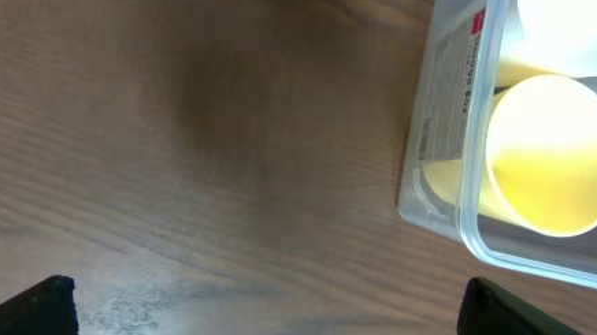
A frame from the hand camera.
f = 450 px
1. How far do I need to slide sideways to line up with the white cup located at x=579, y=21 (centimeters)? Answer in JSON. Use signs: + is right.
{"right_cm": 16.0}
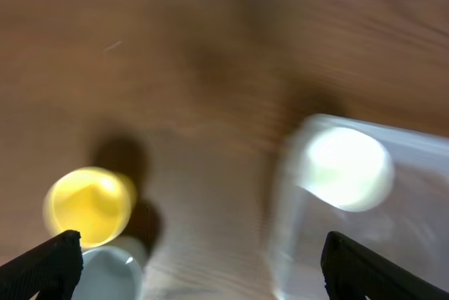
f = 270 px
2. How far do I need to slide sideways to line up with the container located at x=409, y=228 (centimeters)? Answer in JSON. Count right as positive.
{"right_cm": 27.4}
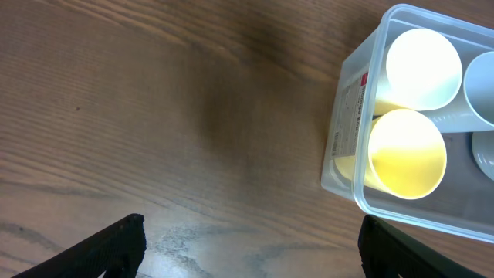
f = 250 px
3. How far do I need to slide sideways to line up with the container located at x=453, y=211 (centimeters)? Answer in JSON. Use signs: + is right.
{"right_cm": 25.7}
